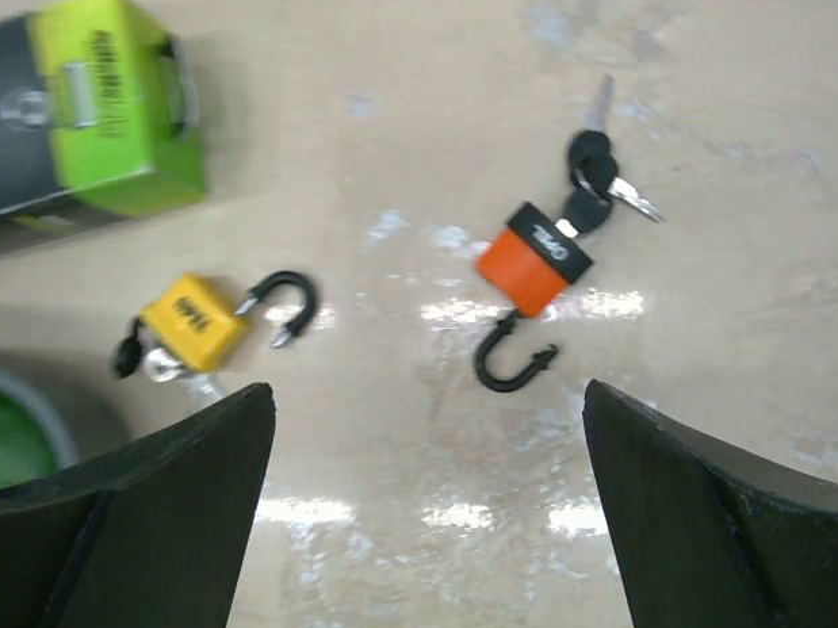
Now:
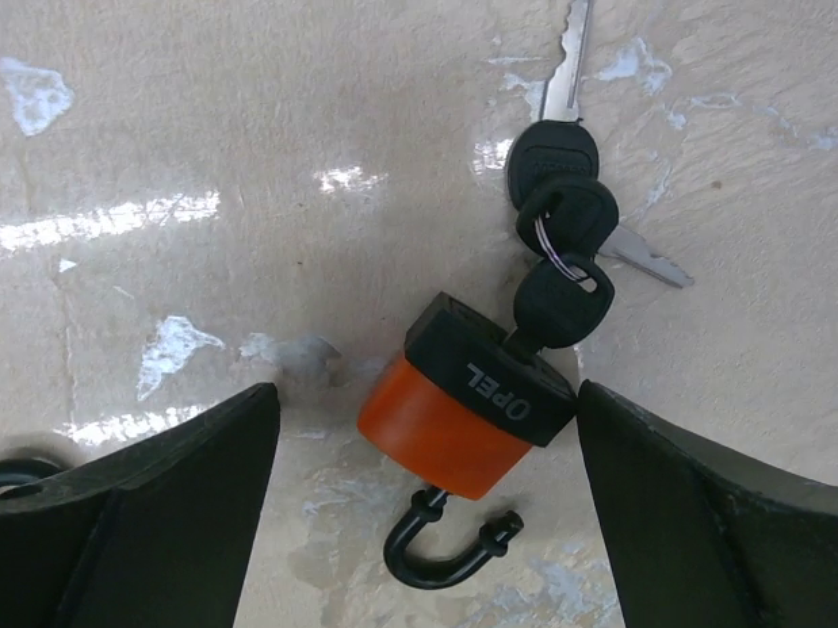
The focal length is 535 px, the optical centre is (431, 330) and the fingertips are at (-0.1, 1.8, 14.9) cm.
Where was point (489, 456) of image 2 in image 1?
[543, 284]
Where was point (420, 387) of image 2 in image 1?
[510, 238]
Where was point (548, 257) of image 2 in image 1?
[581, 185]
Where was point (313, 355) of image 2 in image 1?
[454, 237]
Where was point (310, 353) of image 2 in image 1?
[453, 236]
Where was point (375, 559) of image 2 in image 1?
[466, 372]
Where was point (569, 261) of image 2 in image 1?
[592, 187]
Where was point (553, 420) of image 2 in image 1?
[579, 263]
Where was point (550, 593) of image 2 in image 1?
[573, 416]
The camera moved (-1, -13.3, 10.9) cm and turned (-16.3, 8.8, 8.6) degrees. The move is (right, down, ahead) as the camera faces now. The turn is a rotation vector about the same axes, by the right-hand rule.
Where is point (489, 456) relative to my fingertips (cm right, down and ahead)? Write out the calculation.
In image 1: (543, 284)
Lens distortion: small
Without the rotation = (543, 284) rotated by (16.3, -8.8, -8.6) degrees = (444, 114)
Shift in y = 114 - 456 = -342 px
Pixels from centre = 114 - 330 = -216 px
Depth = (focal length · move down - pixels from centre · move ahead) / shift = (535 · (-13.3) - (-216) · 10.9) / (-342) = (-7115.5 - (-2354.4)) / (-342) = -4761.1 / (-342) = 13.9 cm
Right of the camera = (x - centre x) · depth / focal length = (489 - 431) · 13.9 / 535 = 1.5 cm
Down from the camera = (y - centre y) · depth / focal length = (456 - 330) · 13.9 / 535 = 3.3 cm
From the fingertips = (right, down, depth) - fingertips = (1.5, 3.3, 13.9) - (-0.1, 1.8, 14.9) = (1.6, 1.5, -1.0) cm
Is that point where the fingertips would close? yes
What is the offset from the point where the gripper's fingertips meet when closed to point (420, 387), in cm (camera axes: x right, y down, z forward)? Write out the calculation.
In image 1: (510, 238)
Lens distortion: small
Without the rotation = (510, 238) rotated by (16.3, -8.8, -8.6) degrees = (403, 65)
Shift in y = 65 - 387 = -322 px
Pixels from centre = 65 - 330 = -265 px
Depth = (focal length · move down - pixels from centre · move ahead) / shift = (535 · (-13.3) - (-265) · 10.9) / (-322) = (-7115.5 - (-2888.5)) / (-322) = -4227 / (-322) = 13.1 cm
Right of the camera = (x - centre x) · depth / focal length = (420 - 431) · 13.1 / 535 = -0.3 cm
Down from the camera = (y - centre y) · depth / focal length = (387 - 330) · 13.1 / 535 = 1.4 cm
From the fingertips = (right, down, depth) - fingertips = (-0.3, 1.4, 13.1) - (-0.1, 1.8, 14.9) = (-0.2, -0.4, -1.8) cm
Is that point where the fingertips would close? maybe
